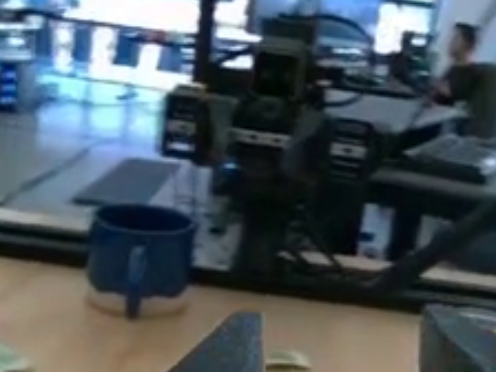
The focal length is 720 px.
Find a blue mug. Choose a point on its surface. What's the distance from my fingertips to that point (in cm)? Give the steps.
Where the fingertips would meet: at (338, 329), depth ≈ 11.0 cm
Blue mug: at (140, 233), depth ≈ 64.9 cm
Forward = object depth - fingertip depth = 64.9 - 11.0 = 53.9 cm
Right of the fingertips ≈ -12.8 cm
Down from the fingertips ≈ 0.8 cm
Straight-line distance = sqrt(forward^2 + right^2 + down^2) = sqrt(53.9^2 + (-12.8)^2 + 0.8^2) = 55.4 cm
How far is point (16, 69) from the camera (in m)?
5.29
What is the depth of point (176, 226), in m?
0.73
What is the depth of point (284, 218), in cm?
78.7
